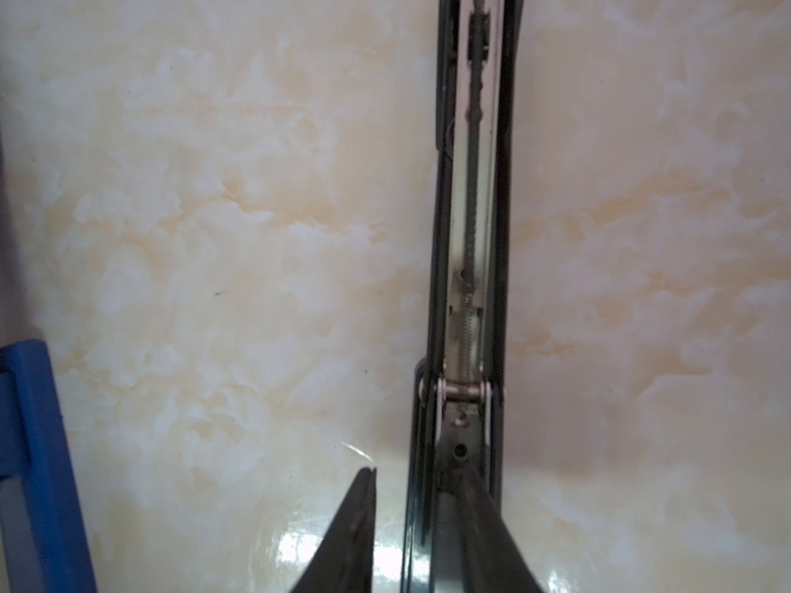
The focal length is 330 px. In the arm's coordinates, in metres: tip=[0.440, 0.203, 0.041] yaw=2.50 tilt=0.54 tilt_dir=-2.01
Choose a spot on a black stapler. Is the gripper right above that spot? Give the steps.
Black stapler: pixel (472, 257)
Where the gripper would land: (415, 470)
Error right in the picture ≈ 0.018 m
Error up in the picture ≈ 0.062 m
Picture right, in the arm's axes = (cos(yaw), sin(yaw)) = (cos(2.50), sin(2.50)) = (-0.801, 0.598)
Picture up, in the arm's axes = (-sin(yaw), cos(yaw)) = (-0.598, -0.801)
Move = error right × picture right + error up × picture up = 0.018 × (-0.801, 0.598) + 0.062 × (-0.598, -0.801) = (-0.051, -0.039) m
New position = tip + move = (0.440, 0.203) + (-0.051, -0.039) = (0.389, 0.164) m
Distance to move = √((-0.051)² + (-0.039)²) = 0.064 m
Lined up (within 0.02 m)? 0.064 ≥ 0.02, so no
